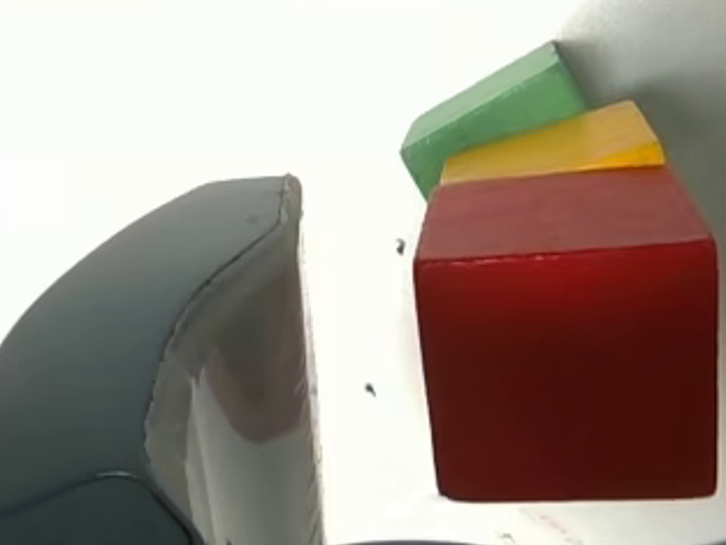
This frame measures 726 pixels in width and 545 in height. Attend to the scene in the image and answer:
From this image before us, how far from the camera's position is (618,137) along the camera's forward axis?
172mm

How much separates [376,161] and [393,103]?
1.6 centimetres

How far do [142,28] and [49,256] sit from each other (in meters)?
0.077

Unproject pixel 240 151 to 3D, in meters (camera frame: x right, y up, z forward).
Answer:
(-0.035, 0.034, 0.251)

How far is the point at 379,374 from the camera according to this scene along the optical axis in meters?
0.269

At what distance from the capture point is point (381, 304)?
26.1cm

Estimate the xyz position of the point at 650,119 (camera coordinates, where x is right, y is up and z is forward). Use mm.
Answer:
(71, 38, 232)

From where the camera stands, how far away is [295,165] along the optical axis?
25.0 centimetres

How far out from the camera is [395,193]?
0.248 m

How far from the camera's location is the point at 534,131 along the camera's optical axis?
19.5 centimetres

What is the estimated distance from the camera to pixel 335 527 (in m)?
0.292

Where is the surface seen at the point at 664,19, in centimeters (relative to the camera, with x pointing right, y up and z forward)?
(7.2, 6.1, 22.3)

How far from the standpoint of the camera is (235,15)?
23.7 centimetres

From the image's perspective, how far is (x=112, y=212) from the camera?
26.3 centimetres
